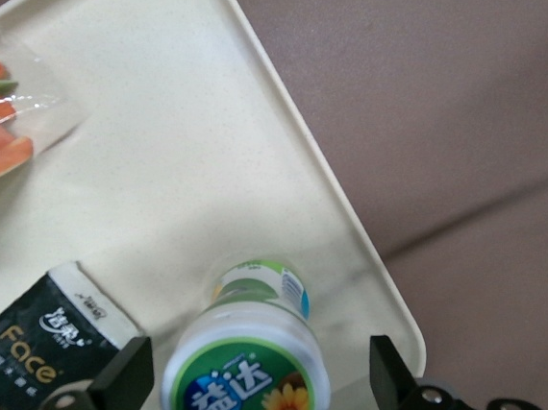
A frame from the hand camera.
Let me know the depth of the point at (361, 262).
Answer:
7.5 inches
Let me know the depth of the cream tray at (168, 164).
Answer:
7.5 inches
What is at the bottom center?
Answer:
A white plastic bottle with a green label
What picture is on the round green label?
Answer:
A yellow-orange flower
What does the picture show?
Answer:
A cream tray on a brown surface holds a white bottle with a green label, a dark packet and a clear bag with orange and green items, with black gripper fingers at the bottom edge.
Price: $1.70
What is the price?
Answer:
The price is $1.70.
